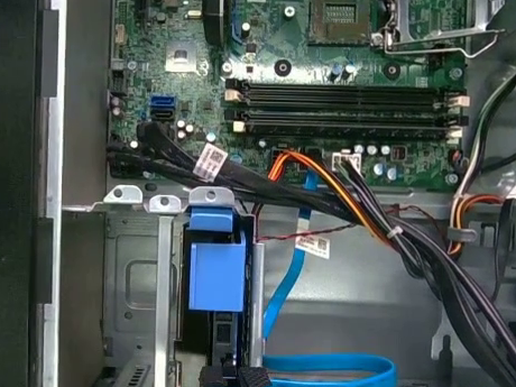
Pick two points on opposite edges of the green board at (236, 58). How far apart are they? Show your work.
Actual size ≈ 24.4 cm
Opposite edges: (112, 53), (463, 68)
Size in pixels = √((463 - 112)² + (68 - 53)²) = 351 px
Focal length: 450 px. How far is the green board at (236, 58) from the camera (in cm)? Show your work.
Depth = focal length · actual size / size in pixels = 450 · 24.4 / 351 = 31.3 cm
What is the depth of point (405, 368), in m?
0.327
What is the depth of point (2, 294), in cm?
15.9
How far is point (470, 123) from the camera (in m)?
0.311
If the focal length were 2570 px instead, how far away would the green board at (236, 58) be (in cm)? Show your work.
Depth = focal length · actual size / size in pixels = 2570 · 24.4 / 351 = 178.7 cm
